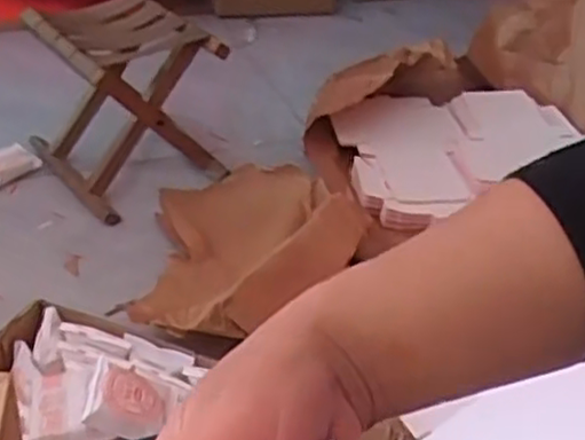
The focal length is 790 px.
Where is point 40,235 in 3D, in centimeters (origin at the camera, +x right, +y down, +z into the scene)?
(-37.9, 2.3, 118.3)

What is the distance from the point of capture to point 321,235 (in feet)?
3.442

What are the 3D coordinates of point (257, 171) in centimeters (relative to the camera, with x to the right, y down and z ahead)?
(-5.9, -8.1, 130.6)

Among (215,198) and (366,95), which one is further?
(366,95)

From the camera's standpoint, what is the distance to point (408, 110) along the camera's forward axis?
148.1 cm

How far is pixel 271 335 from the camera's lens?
263 mm

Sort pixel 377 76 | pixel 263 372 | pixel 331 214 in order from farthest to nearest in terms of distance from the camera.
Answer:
pixel 377 76 > pixel 331 214 > pixel 263 372

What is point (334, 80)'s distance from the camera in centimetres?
138.2

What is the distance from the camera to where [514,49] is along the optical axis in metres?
1.586

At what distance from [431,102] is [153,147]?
0.536m

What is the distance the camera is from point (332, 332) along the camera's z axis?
27.7 cm

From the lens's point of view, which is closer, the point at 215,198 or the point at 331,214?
the point at 331,214

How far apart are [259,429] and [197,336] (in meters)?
0.728

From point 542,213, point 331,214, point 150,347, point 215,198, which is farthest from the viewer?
point 215,198

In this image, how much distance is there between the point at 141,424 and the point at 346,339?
553 mm

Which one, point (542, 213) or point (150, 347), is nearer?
point (542, 213)

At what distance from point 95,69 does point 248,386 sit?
0.932 m

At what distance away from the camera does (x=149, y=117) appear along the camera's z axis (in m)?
1.215

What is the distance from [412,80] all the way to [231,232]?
0.514 meters

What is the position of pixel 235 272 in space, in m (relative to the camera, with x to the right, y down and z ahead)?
(-0.084, 0.076, 1.149)

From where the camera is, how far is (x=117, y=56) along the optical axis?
116.7cm

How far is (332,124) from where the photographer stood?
1408 millimetres

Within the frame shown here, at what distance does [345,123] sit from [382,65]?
0.422 ft
